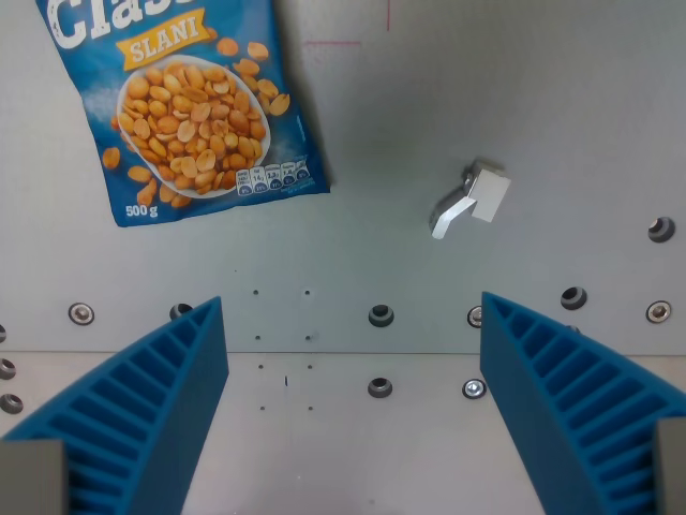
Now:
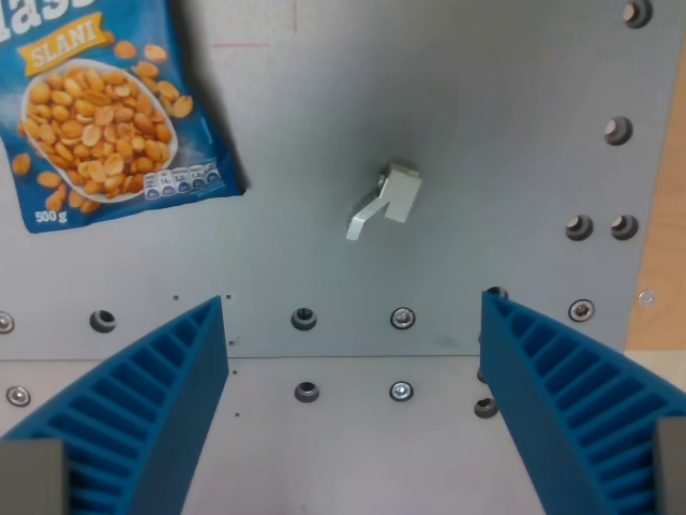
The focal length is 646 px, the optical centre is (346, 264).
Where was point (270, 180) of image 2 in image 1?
[355, 178]
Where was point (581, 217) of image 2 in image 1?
[662, 219]
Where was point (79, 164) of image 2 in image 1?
[172, 160]
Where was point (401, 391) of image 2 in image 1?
[473, 388]
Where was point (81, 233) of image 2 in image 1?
[170, 228]
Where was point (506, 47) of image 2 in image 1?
[601, 46]
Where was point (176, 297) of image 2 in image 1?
[255, 292]
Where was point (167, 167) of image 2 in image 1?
[260, 164]
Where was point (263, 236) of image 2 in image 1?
[344, 233]
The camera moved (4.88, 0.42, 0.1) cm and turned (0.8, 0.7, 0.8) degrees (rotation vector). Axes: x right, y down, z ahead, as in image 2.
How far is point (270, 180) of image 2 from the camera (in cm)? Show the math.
Same point in image 1: (355, 178)
Lens distortion: small
Corrected for the turn = (355, 178) rotated by (-0.8, -0.7, -0.8) degrees = (346, 187)
Parallax in x = 346 − 270 = 76 px
Pixels from centre = 346 − 346 = 0 px
Depth = (focal length × move right − pixels from centre × move ahead) ÷ parallax = (646 × 4.88 − 0 × 0.1) ÷ 76 = (3152.48 − 0) ÷ 76 = 3152.48 ÷ 76 = 41.5 cm
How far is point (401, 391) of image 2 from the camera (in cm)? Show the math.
Same point in image 1: (473, 388)
Lens distortion: small
Corrected for the turn = (473, 388) rotated by (-0.8, -0.7, -0.8) degrees = (467, 395)
Parallax in x = 467 − 401 = 66 px
Pixels from centre = 467 − 346 = 121 px
Depth = (focal length × move right − pixels from centre × move ahead) ÷ parallax = (646 × 4.88 − 121 × 0.1) ÷ 66 = (3152.48 − 12.1) ÷ 66 = 3140.38 ÷ 66 = 47.6 cm
